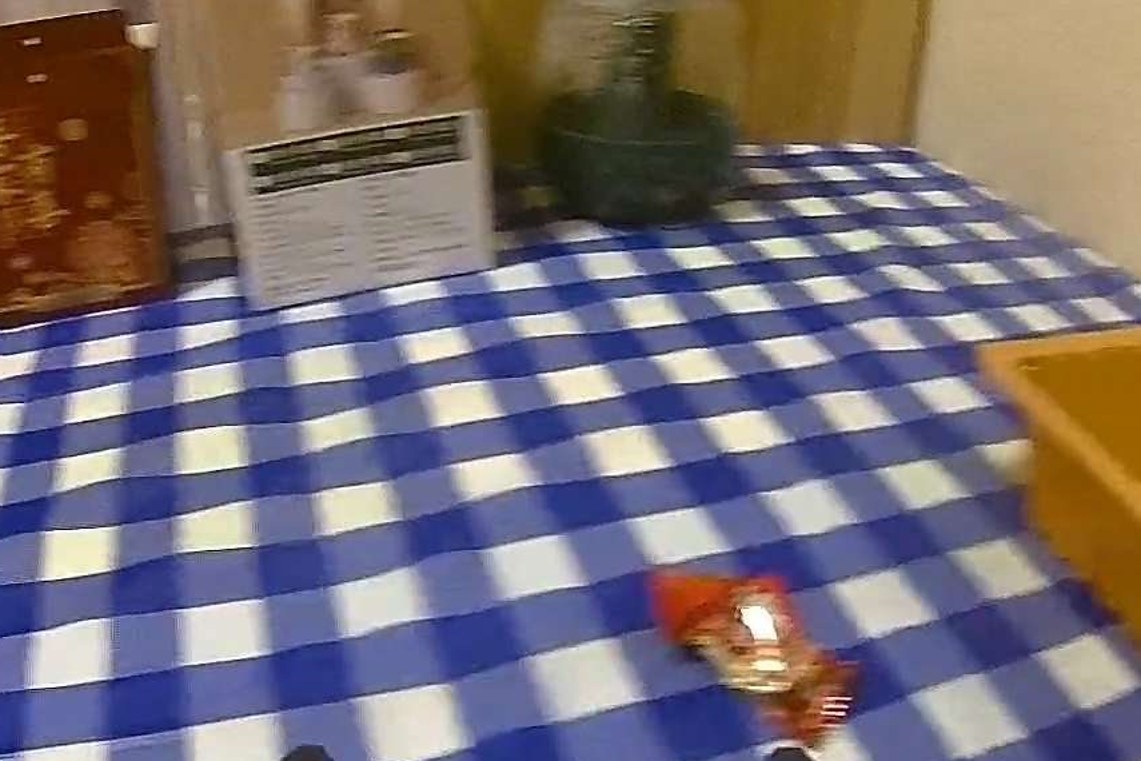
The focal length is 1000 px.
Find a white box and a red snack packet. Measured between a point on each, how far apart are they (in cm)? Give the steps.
White box: pixel (359, 116), depth ≈ 45.6 cm
Red snack packet: pixel (749, 650), depth ≈ 29.2 cm
Difference in the image plane ≈ 28.2 cm
Depth difference = 45.6 − 29.2 = 16.4 cm
Total distance = √(difference in the image plane² + depth difference²) = √(28.2² + 16.4²) = 32.6 cm
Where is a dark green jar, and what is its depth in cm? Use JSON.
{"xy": [639, 94], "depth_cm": 52.5}
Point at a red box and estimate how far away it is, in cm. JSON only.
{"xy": [60, 167], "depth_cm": 44.7}
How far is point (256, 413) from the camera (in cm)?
42.6
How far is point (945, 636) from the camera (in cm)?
31.8
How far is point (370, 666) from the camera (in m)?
0.312
